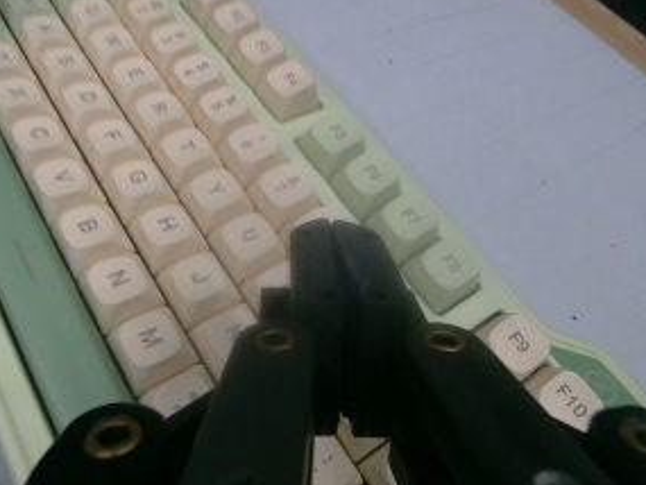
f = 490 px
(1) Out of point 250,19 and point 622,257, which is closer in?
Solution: point 250,19
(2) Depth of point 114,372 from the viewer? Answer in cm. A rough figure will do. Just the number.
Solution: 12
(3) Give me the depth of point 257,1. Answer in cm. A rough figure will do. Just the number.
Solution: 27
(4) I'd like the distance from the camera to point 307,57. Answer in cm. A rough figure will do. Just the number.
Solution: 25
